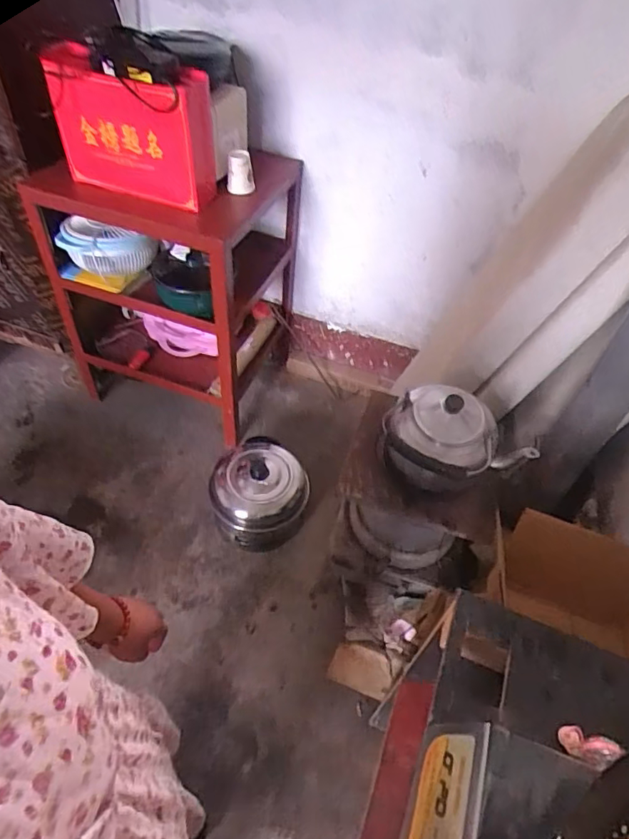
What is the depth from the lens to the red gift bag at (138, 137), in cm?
128.0
